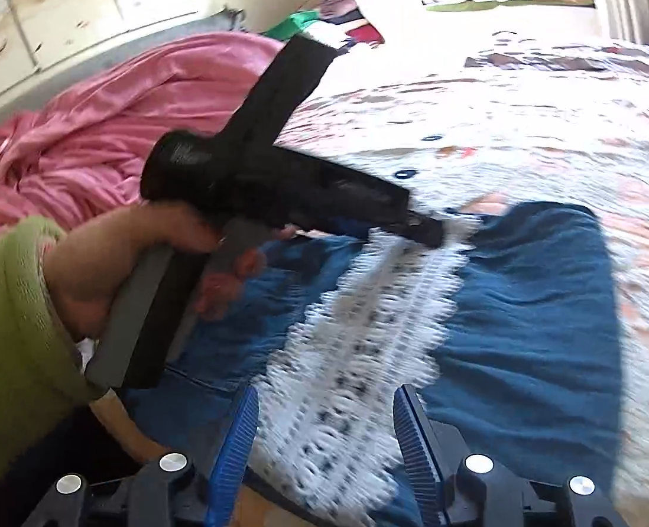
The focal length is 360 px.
Input: Answer this for the image: the spot at <289, 254> closer to the camera than the spot at <110, 75>?
Output: yes
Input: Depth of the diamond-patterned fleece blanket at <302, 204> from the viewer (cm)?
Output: no diamond-patterned fleece blanket visible
Input: How far off is the pink blanket at <92, 133> from whoever took this picture (cm)?
Output: 67.6
